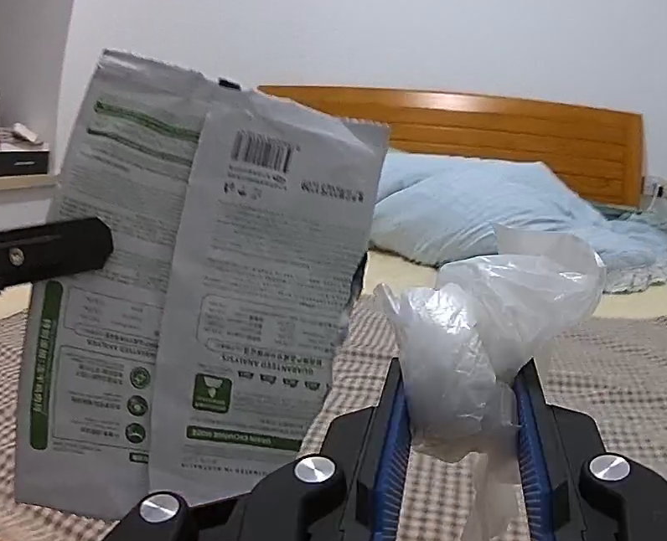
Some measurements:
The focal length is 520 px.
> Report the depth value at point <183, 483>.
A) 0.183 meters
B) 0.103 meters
A)
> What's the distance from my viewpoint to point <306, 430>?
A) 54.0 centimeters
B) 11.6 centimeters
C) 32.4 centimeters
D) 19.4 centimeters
D)
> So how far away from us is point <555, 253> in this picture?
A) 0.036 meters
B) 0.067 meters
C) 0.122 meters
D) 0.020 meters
C)
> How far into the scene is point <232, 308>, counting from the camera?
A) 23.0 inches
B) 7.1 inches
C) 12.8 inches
B)
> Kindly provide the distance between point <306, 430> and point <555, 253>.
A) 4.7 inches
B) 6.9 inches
A)
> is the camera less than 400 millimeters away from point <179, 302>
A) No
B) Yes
B)
